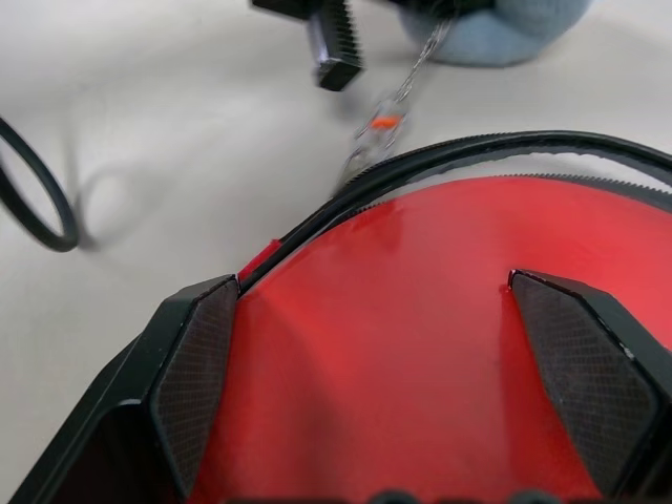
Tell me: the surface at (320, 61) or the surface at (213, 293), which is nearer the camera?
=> The surface at (213, 293).
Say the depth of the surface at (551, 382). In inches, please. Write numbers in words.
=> Three inches.
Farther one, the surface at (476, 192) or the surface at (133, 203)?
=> The surface at (133, 203).
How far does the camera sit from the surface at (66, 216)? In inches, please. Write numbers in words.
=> Five inches.
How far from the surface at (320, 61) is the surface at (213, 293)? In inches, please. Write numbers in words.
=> Three inches.
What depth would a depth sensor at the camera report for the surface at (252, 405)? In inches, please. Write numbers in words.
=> Three inches.
